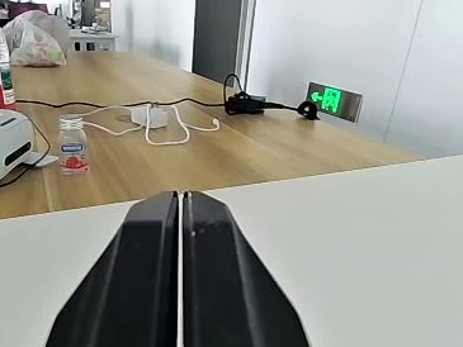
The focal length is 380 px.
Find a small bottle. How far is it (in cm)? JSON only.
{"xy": [71, 129], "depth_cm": 50.8}
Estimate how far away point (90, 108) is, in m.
0.83
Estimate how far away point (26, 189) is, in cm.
47.1
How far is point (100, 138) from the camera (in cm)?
66.0
